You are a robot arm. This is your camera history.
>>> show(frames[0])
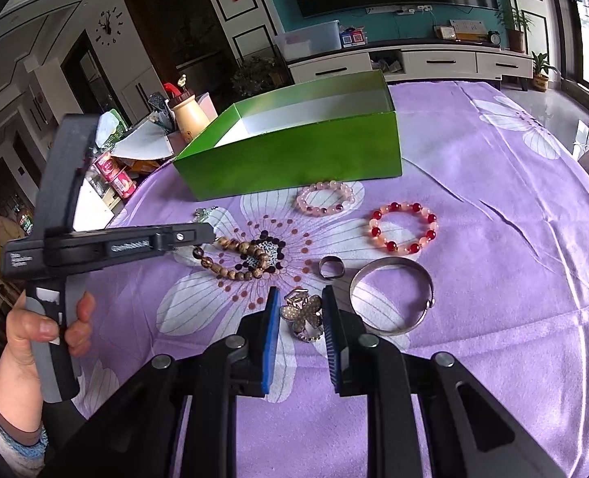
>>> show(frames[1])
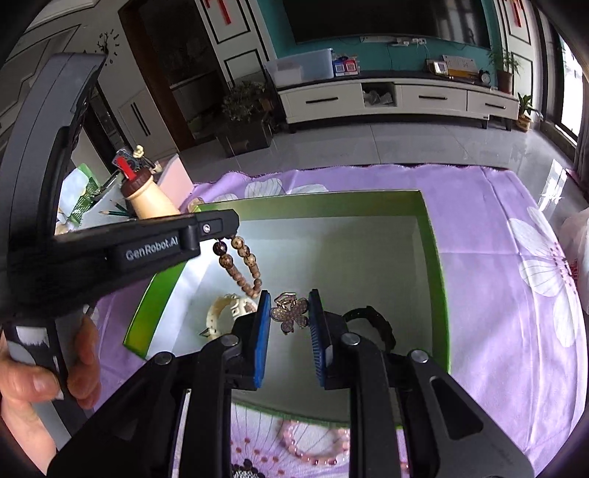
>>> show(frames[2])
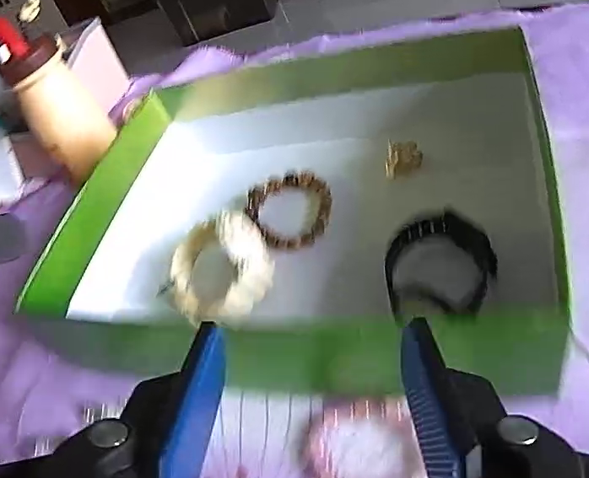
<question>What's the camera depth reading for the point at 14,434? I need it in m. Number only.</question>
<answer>0.293</answer>
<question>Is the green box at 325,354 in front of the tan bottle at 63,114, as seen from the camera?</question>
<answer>yes</answer>
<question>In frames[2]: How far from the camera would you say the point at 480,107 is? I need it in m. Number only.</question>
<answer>0.321</answer>
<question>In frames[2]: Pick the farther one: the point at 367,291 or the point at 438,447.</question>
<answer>point at 367,291</answer>
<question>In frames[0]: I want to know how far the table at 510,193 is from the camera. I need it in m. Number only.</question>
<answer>0.173</answer>
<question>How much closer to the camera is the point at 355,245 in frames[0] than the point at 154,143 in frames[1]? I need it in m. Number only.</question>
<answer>2.049</answer>
